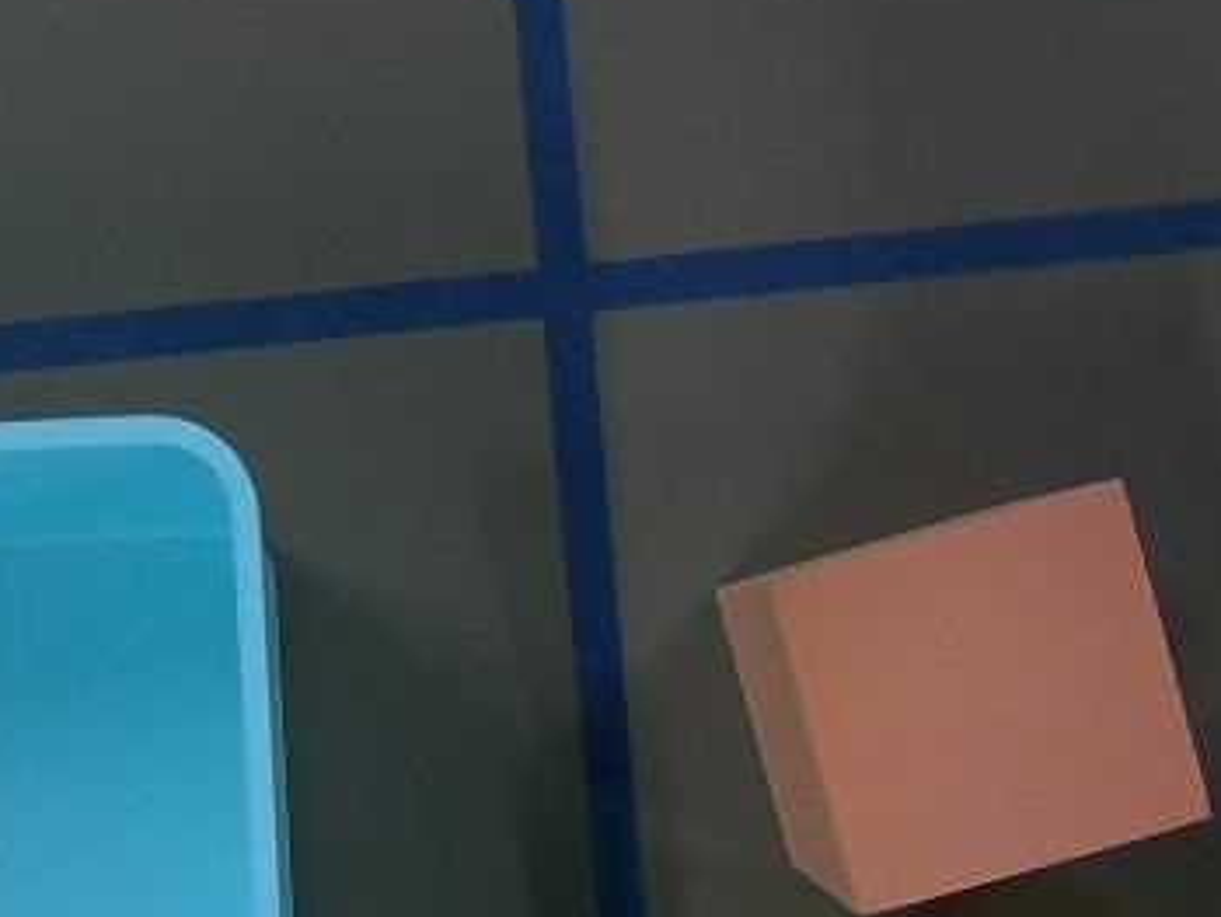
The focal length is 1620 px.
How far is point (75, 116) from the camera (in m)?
0.334
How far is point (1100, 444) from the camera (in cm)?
33.0
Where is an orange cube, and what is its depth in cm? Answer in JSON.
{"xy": [968, 709], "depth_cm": 27.6}
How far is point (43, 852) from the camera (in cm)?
34.0
